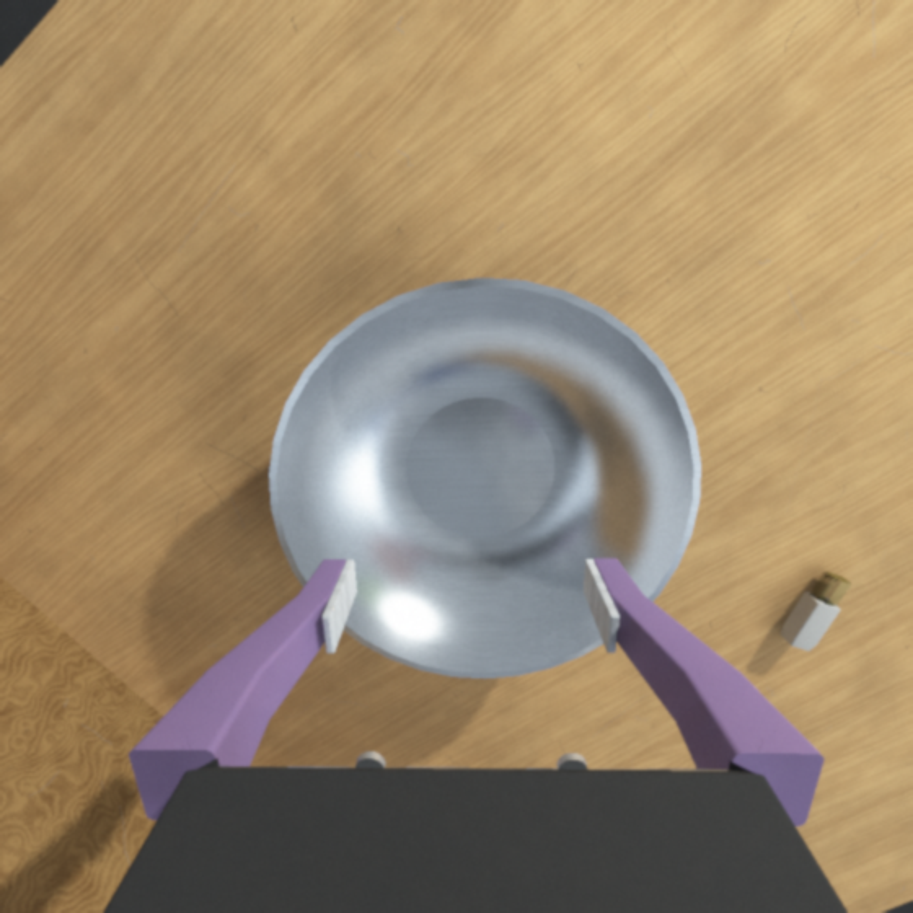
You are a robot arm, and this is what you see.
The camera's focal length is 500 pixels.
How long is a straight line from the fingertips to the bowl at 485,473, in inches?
It's 3.7 in.
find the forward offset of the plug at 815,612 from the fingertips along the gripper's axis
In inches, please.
3.5 in ahead.
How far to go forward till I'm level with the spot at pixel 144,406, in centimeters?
About 9.7 cm along the axis.
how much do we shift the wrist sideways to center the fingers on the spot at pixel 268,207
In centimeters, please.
8.9 cm to the left.
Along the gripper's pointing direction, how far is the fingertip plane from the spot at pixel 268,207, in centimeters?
9.8 cm in the pointing direction.
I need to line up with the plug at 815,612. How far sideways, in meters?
From here, 0.186 m to the right.
